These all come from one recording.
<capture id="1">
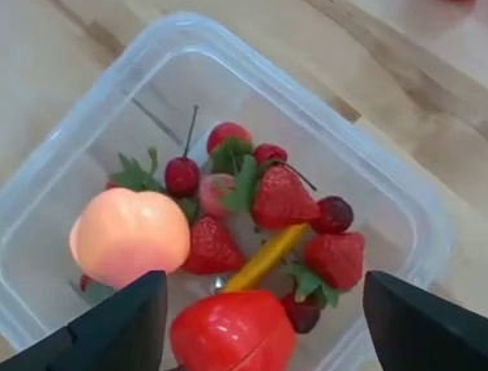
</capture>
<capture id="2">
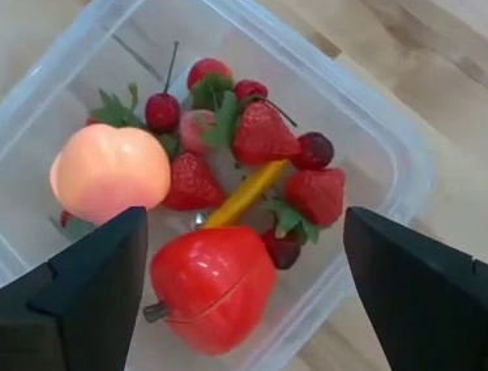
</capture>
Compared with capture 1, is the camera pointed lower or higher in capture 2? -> lower
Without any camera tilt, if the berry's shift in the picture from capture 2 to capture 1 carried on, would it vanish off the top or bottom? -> bottom
